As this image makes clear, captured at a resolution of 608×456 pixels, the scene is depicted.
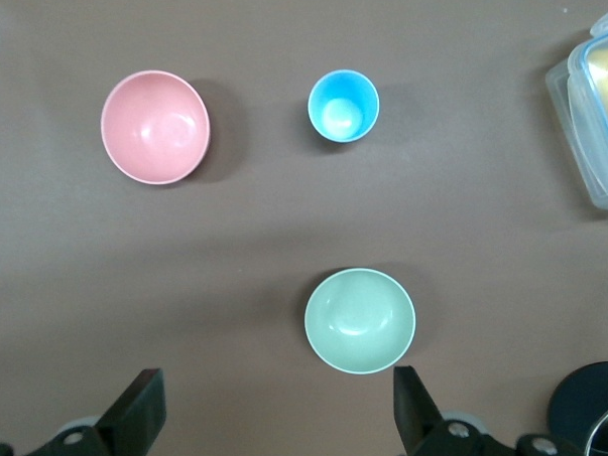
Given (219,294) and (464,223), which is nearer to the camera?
(464,223)

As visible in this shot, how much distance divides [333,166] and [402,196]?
0.324 ft

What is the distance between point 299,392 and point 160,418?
0.435 meters

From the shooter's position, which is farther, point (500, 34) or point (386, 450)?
point (386, 450)

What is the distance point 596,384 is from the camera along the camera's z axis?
47.5cm

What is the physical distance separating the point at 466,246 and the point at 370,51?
0.278 metres

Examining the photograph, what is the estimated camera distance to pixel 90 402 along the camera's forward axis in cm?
57.2

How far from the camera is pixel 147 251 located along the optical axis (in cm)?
54.3

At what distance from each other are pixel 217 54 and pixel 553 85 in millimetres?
422

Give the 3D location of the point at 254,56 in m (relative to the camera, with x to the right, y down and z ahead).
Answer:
(-0.064, -0.222, 0.504)

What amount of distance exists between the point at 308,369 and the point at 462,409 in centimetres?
21.8

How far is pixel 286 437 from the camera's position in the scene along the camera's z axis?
554 millimetres

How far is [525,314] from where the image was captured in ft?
1.669

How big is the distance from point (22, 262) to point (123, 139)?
0.249 meters

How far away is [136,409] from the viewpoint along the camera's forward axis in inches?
4.91

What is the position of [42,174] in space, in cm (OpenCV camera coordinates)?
(-36.6, -7.5, 54.4)

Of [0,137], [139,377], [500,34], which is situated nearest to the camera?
[139,377]

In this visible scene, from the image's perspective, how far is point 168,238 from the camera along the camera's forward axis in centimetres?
53.8

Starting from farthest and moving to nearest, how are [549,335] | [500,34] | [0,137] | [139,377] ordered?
1. [0,137]
2. [549,335]
3. [500,34]
4. [139,377]

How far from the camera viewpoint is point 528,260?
0.501 m

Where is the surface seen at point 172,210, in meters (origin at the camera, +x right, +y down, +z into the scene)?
(-0.179, -0.023, 0.534)

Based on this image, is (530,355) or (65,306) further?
(65,306)

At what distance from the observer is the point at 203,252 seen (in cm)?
53.6
